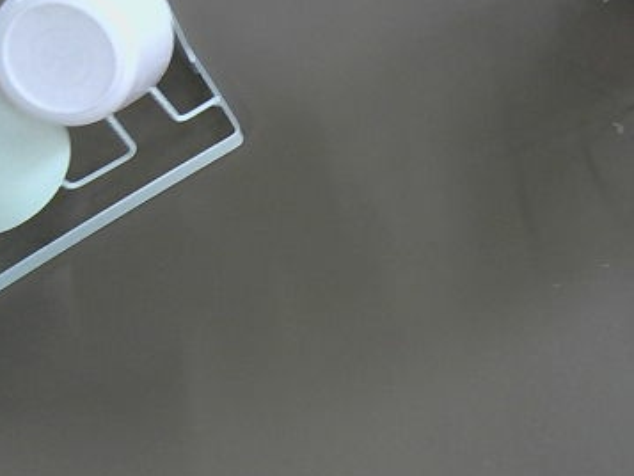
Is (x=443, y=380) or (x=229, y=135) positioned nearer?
(x=443, y=380)

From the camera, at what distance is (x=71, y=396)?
0.46 metres

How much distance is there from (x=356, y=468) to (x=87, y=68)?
23.5 cm

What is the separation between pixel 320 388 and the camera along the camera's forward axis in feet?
1.47

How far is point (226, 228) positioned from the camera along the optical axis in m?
0.48

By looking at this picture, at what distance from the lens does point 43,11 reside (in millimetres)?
357

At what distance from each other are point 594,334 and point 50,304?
302mm

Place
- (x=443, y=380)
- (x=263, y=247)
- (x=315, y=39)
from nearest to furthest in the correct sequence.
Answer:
1. (x=443, y=380)
2. (x=263, y=247)
3. (x=315, y=39)

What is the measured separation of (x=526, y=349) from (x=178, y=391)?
192mm

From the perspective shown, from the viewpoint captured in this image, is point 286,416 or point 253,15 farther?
point 253,15

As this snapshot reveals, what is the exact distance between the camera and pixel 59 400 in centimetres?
45.9

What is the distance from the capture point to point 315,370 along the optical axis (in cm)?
45.2

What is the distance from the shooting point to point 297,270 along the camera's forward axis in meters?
0.47

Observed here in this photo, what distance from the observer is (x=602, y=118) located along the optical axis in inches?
18.96

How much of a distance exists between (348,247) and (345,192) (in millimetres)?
33

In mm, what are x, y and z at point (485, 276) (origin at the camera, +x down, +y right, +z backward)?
(21, 95, -459)

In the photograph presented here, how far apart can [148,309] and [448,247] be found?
0.17m

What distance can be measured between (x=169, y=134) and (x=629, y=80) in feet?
0.90

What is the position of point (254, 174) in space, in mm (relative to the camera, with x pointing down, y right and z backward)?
(-36, -35, -489)

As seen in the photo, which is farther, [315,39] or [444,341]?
[315,39]

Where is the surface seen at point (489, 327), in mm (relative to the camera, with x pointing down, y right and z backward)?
(50, 95, -450)

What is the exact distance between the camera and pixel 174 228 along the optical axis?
483 millimetres

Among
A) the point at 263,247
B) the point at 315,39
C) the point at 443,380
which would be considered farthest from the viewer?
the point at 315,39
